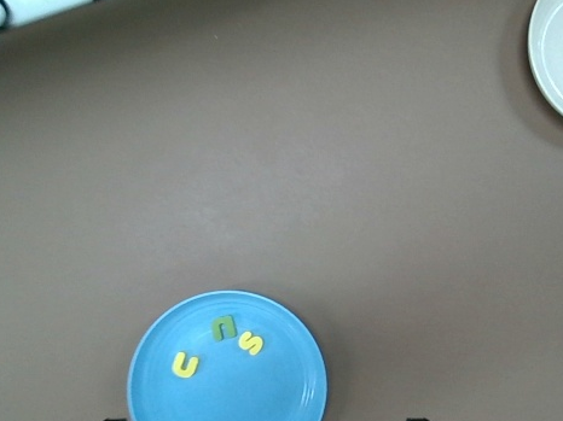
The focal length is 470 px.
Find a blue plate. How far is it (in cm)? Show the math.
Pixel: (228, 375)
Edge pixels: (128, 388), (325, 388)
Apparent span = 325 - 128 = 197 px
Actual span: about 19.7 cm
Distance from the camera = focal length * actual span / apparent span = 470 * 19.7 / 197 = 47.0 cm
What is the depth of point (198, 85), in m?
0.491
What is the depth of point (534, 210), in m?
0.512
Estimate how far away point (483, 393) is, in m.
0.508
